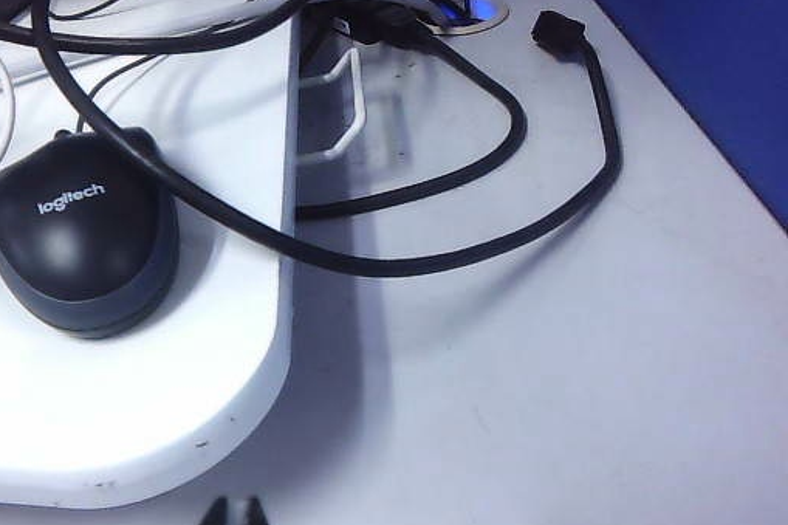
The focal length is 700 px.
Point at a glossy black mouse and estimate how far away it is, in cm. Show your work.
Position in the image: (81, 231)
Opposite edges: (17, 299), (142, 174)
Size in the image = √((142 − 17)² + (299 − 174)²) = 177 px
Real size ≈ 5.3 cm
Depth = focal length × real size / size in the image = 700 × 5.3 / 177 = 21.0 cm
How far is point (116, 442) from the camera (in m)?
0.183
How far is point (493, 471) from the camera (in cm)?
22.3
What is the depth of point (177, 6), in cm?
43.7
